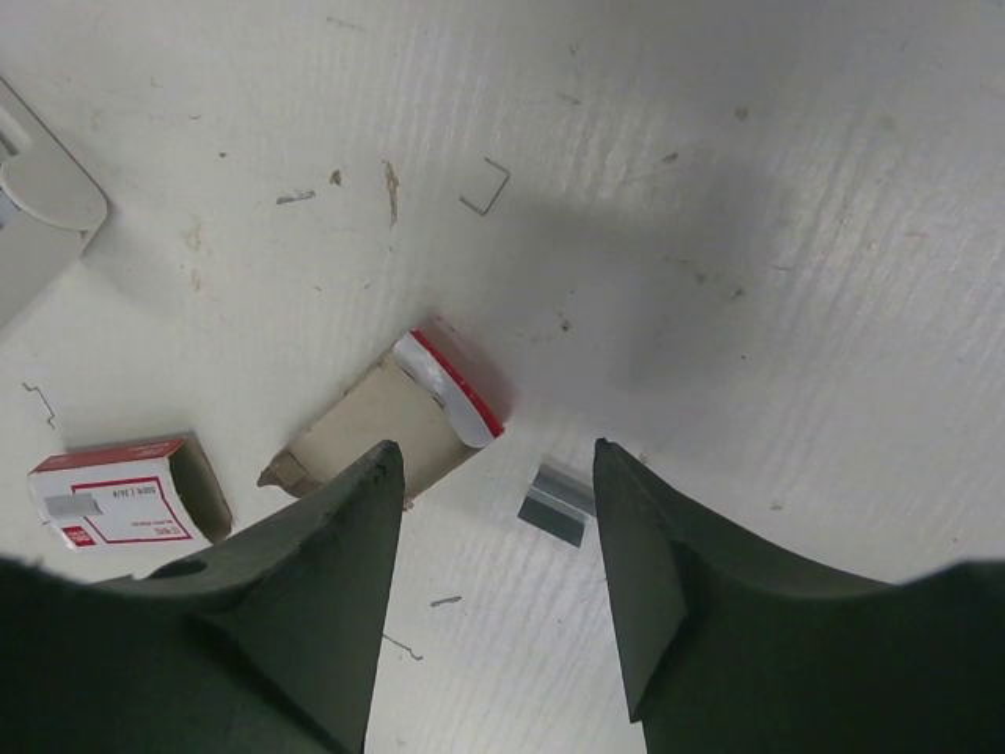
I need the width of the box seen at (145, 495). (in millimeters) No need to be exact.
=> About 39 mm.
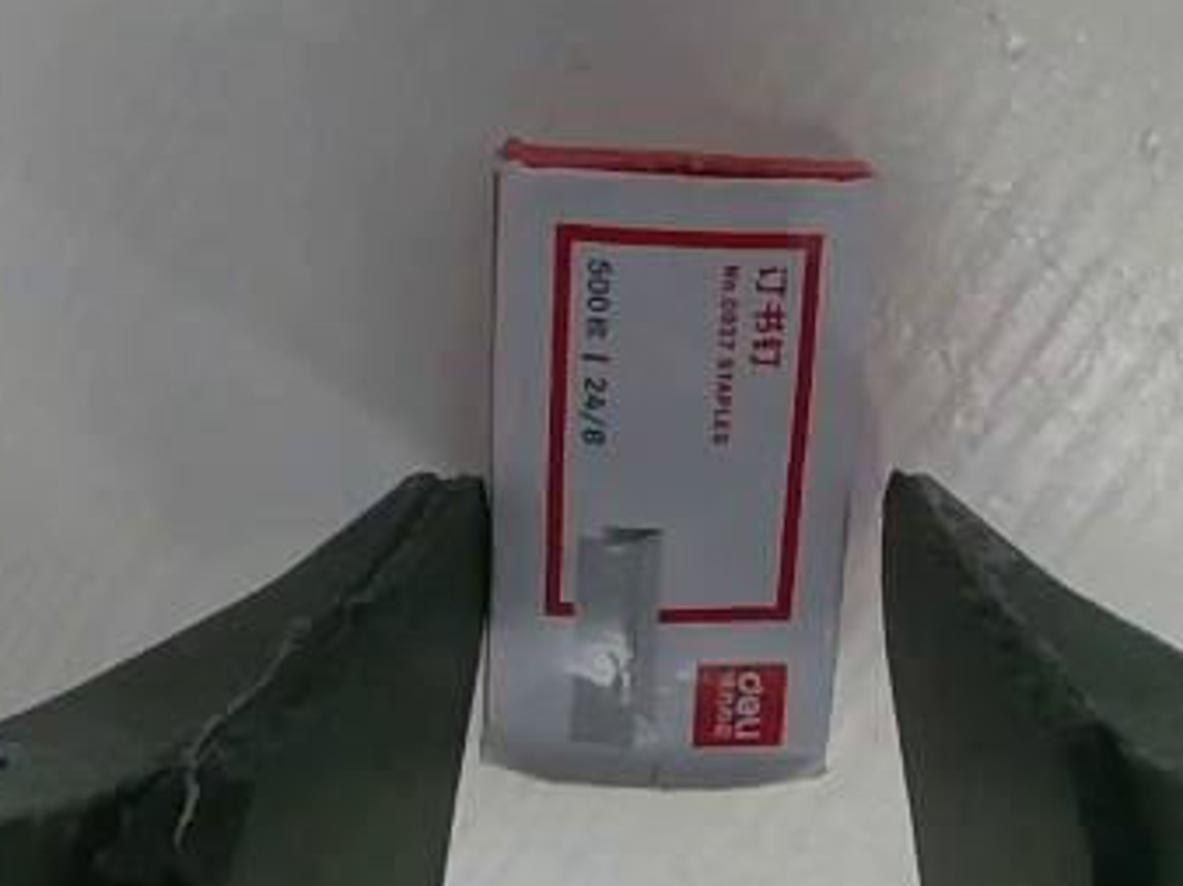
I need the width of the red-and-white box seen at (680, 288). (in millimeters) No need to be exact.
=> About 37 mm.
